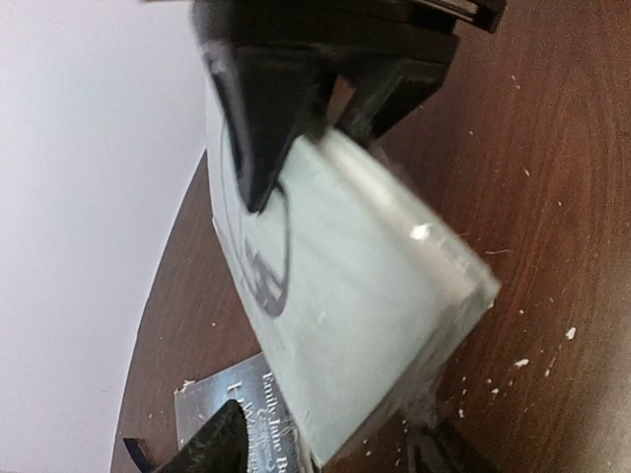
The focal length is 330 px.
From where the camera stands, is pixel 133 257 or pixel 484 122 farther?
pixel 133 257

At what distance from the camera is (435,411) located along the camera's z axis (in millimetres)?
183

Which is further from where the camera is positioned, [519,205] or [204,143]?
[204,143]

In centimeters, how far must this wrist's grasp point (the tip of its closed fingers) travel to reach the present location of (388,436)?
13.6

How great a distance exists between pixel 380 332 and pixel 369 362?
0.50 inches

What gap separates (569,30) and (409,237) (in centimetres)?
27.7

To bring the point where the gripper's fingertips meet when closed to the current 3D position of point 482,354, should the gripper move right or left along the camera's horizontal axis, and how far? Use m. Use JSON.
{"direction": "right", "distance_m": 0.094}

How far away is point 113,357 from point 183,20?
724 mm

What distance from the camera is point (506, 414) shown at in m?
0.153

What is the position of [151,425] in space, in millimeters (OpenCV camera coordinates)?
(-285, 294, 443)

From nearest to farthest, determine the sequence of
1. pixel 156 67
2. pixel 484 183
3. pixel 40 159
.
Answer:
pixel 484 183
pixel 40 159
pixel 156 67

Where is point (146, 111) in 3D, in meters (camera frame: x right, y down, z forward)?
(-0.343, -0.261, 0.544)

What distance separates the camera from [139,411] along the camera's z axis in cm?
49.5

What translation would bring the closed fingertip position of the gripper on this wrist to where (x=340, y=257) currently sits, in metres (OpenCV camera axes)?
(0.003, -0.050, -0.008)

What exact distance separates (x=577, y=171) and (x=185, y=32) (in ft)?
2.321

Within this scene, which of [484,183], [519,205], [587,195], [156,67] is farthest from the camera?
[156,67]

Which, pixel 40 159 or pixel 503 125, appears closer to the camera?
pixel 503 125

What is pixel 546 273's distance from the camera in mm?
163

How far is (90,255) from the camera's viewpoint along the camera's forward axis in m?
0.528

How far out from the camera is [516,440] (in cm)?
14.3

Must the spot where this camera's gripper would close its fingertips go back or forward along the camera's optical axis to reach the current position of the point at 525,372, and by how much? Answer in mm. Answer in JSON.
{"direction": "forward", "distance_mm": 61}

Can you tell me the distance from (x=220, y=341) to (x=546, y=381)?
33.2cm

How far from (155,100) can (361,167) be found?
2.085 ft

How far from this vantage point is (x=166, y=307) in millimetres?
512

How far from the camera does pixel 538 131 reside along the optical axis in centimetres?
18.7

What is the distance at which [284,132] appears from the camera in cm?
8.2

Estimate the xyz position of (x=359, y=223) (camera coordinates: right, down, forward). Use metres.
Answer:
(0.008, -0.005, 0.076)
